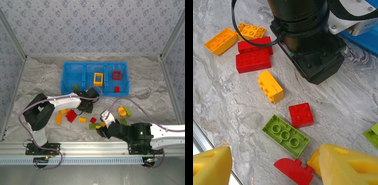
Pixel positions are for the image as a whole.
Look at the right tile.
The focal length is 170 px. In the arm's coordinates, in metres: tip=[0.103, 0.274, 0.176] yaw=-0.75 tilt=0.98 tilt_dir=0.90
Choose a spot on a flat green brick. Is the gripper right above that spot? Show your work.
Flat green brick: pixel (285, 135)
Spot straight below the gripper: (288, 172)
Error right in the picture ≈ -0.002 m
Error up in the picture ≈ 0.049 m
Picture right, in the arm's axes = (cos(yaw), sin(yaw)) = (cos(-0.75), sin(-0.75)) = (0.732, -0.682)
Picture up, in the arm's axes = (-sin(yaw), cos(yaw)) = (0.682, 0.732)
Move = error right × picture right + error up × picture up = -0.002 × (0.732, -0.682) + 0.049 × (0.682, 0.732) = (0.032, 0.037) m
Target = tip + move = (0.103, 0.274) + (0.032, 0.037) = (0.135, 0.311) m
Length of the move = √(0.032² + 0.037²) = 0.049 m
Lined up (within 0.02 m)? 0.049 ≥ 0.02, so no
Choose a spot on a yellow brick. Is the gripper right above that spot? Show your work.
Yellow brick: pixel (270, 86)
Spot straight below the gripper: (288, 172)
Error right in the picture ≈ -0.020 m
Error up in the picture ≈ 0.123 m
Picture right, in the arm's axes = (cos(yaw), sin(yaw)) = (cos(-0.75), sin(-0.75)) = (0.732, -0.682)
Picture up, in the arm's axes = (-sin(yaw), cos(yaw)) = (0.682, 0.732)
Move = error right × picture right + error up × picture up = -0.020 × (0.732, -0.682) + 0.123 × (0.682, 0.732) = (0.069, 0.104) m
Target = tip + move = (0.103, 0.274) + (0.069, 0.104) = (0.172, 0.378) m
Length of the move = √(0.069² + 0.104²) = 0.125 m
Lined up (within 0.02 m)? 0.125 ≥ 0.02, so no
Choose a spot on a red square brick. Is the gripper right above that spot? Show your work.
Red square brick: pixel (301, 114)
Spot straight below the gripper: (288, 172)
Error right in the picture ≈ 0.023 m
Error up in the picture ≈ 0.079 m
Picture right, in the arm's axes = (cos(yaw), sin(yaw)) = (cos(-0.75), sin(-0.75)) = (0.732, -0.682)
Picture up, in the arm's axes = (-sin(yaw), cos(yaw)) = (0.682, 0.732)
Move = error right × picture right + error up × picture up = 0.023 × (0.732, -0.682) + 0.079 × (0.682, 0.732) = (0.071, 0.042) m
Target = tip + move = (0.103, 0.274) + (0.071, 0.042) = (0.174, 0.316) m
Length of the move = √(0.071² + 0.042²) = 0.082 m
Lined up (within 0.02 m)? 0.082 ≥ 0.02, so no
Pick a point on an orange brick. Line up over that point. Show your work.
Orange brick: pixel (220, 40)
Spot straight below the gripper: (288, 172)
Error right in the picture ≈ -0.126 m
Error up in the picture ≈ 0.250 m
Picture right, in the arm's axes = (cos(yaw), sin(yaw)) = (cos(-0.75), sin(-0.75)) = (0.732, -0.682)
Picture up, in the arm's axes = (-sin(yaw), cos(yaw)) = (0.682, 0.732)
Move = error right × picture right + error up × picture up = -0.126 × (0.732, -0.682) + 0.250 × (0.682, 0.732) = (0.078, 0.269) m
Target = tip + move = (0.103, 0.274) + (0.078, 0.269) = (0.181, 0.543) m
Length of the move = √(0.078² + 0.269²) = 0.280 m
Lined up before the move (within 0.02 m)? 0.280 ≥ 0.02, so no
